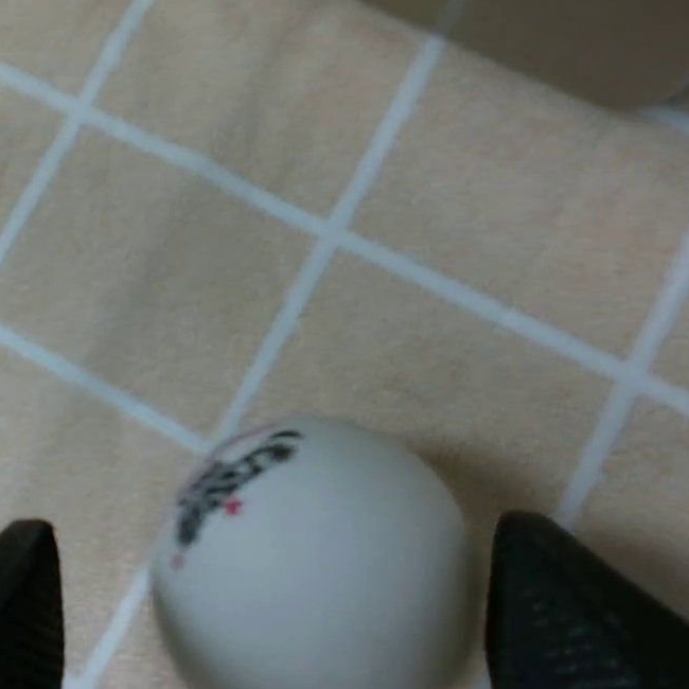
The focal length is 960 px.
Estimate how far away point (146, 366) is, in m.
0.148
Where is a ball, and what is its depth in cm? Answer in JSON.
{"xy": [315, 602], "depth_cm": 10.0}
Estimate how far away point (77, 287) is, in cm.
15.2
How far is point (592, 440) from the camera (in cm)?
13.6
